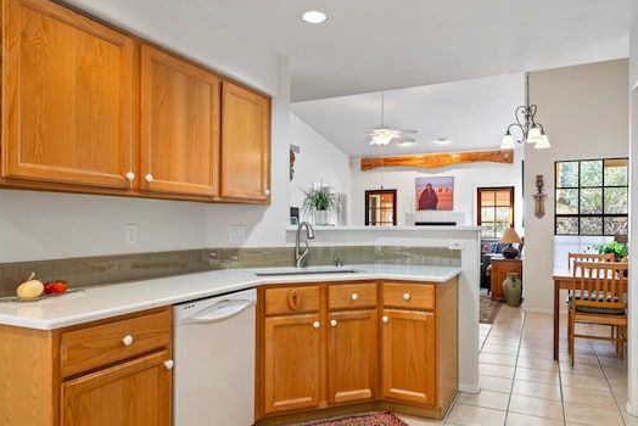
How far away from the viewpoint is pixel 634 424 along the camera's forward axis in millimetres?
2579

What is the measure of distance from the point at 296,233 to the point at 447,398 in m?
1.54

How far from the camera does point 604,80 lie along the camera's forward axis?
565cm

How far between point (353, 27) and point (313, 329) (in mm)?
1927

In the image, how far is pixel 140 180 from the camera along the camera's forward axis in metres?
2.31

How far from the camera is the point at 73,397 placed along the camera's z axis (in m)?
1.61

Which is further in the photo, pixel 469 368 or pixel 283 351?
pixel 469 368

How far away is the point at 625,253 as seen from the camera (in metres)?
4.45

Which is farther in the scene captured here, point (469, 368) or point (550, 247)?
point (550, 247)

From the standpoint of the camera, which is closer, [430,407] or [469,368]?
[430,407]

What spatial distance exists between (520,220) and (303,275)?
7791 mm

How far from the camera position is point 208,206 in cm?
323

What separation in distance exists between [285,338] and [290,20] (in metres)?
1.96

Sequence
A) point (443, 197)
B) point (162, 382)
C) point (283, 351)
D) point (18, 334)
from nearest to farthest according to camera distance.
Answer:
point (18, 334) < point (162, 382) < point (283, 351) < point (443, 197)

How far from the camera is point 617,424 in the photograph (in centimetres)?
259

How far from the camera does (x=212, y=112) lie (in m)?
2.78

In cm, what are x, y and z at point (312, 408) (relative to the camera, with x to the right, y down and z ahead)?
(-4, 116, 267)

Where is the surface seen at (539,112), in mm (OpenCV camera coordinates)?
(2980, -1351, 6022)

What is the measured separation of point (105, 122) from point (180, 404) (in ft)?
4.34

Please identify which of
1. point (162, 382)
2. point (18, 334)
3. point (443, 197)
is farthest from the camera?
point (443, 197)

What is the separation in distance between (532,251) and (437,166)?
454 cm

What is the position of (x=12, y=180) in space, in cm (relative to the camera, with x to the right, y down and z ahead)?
(-116, -12, 180)

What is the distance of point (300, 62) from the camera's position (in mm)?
3585
